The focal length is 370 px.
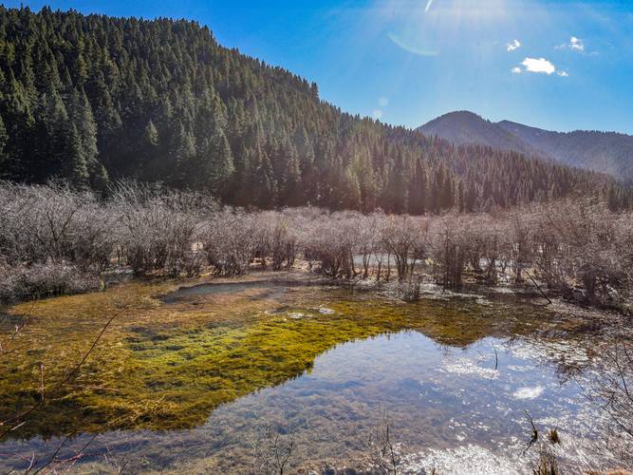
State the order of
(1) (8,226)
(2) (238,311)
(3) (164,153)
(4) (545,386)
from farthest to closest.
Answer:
(3) (164,153)
(1) (8,226)
(2) (238,311)
(4) (545,386)

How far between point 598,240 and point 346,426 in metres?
18.0

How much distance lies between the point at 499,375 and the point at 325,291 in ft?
46.3

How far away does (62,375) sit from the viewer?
10600mm

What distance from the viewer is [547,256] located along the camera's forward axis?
23949mm

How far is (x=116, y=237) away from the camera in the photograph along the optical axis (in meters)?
26.7

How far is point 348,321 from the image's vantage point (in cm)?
1734

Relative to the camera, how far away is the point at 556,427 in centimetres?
868

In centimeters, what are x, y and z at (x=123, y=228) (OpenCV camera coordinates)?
(-1454, -68, 2849)

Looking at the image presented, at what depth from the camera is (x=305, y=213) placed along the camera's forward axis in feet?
177

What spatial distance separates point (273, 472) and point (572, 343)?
12.6 m

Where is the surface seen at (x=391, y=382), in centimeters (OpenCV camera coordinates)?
(226, 435, 1114)

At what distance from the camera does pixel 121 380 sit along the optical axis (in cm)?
1070

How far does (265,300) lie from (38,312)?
10.7m

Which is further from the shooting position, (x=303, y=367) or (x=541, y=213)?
(x=541, y=213)

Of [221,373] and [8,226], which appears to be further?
[8,226]

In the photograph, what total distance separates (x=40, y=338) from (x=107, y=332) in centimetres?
212

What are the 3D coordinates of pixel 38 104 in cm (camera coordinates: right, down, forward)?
(-4674, -2227, 6378)

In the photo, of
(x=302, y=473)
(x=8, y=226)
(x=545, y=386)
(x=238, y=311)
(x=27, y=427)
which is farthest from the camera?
(x=8, y=226)

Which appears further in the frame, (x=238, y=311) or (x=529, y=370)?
(x=238, y=311)

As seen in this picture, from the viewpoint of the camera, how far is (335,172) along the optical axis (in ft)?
262

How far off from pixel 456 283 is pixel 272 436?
21341mm

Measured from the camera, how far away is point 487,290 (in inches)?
981
